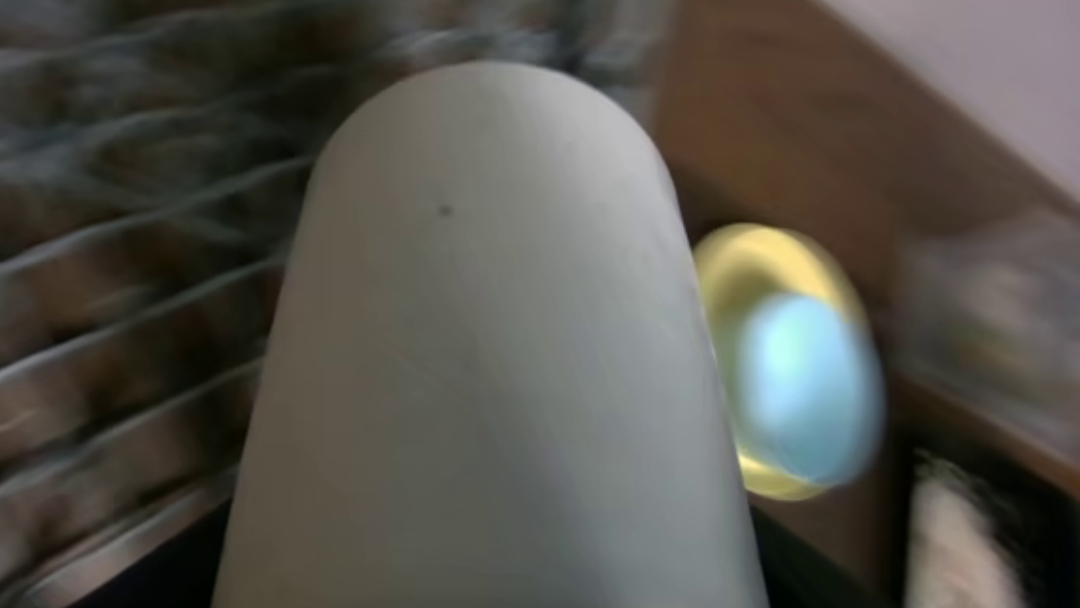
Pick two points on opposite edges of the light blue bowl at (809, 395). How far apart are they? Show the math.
True span ≈ 12.4 cm
Edge pixels: (809, 297), (809, 480)
Span in the image = 480 − 297 = 183 px
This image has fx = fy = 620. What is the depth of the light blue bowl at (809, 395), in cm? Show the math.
Distance from the camera = focal length × true span / span in the image = 620 × 12.4 / 183 = 42.0 cm
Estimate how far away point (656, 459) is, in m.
0.06
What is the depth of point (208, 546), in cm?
7.3
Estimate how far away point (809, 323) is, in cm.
42.8
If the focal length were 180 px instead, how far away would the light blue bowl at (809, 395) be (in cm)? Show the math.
Distance from the camera = focal length × true span / span in the image = 180 × 12.4 / 183 = 12.2 cm
